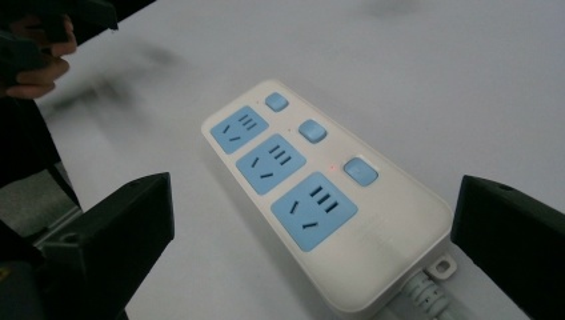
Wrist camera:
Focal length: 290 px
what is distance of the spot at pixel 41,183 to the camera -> 153.3 cm
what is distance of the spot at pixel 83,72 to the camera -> 41.9 cm
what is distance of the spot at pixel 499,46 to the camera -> 21.3 cm
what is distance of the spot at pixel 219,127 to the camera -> 20.5 cm
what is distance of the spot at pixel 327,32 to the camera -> 29.2 cm
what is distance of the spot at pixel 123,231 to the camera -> 6.4 cm
